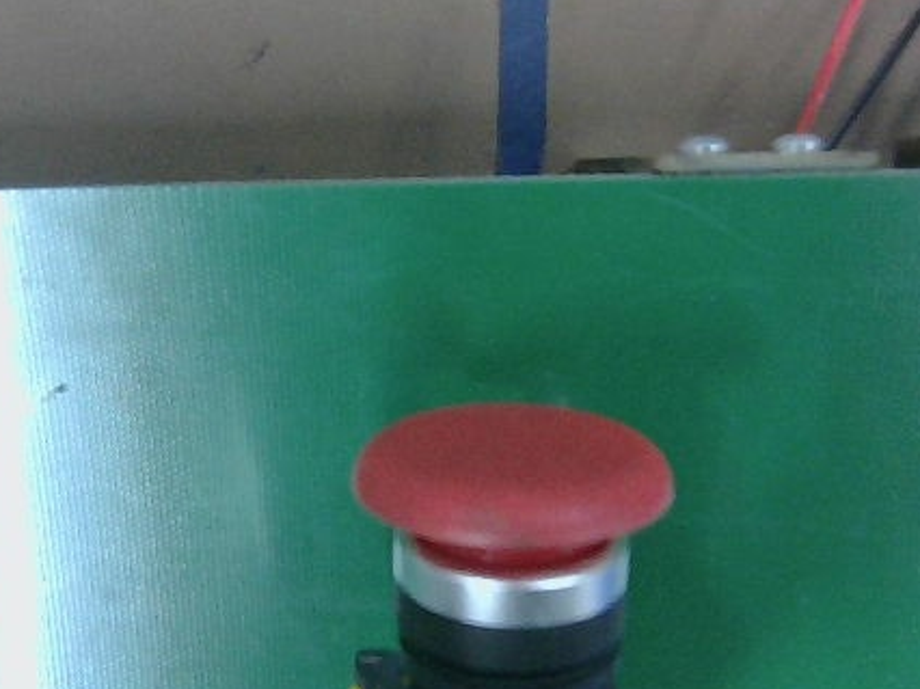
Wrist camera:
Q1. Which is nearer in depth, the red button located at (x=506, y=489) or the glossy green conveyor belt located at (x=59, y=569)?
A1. red button

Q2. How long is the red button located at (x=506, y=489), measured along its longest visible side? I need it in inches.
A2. 1.7

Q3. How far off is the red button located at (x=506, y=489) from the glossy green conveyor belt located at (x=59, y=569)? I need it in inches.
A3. 3.3

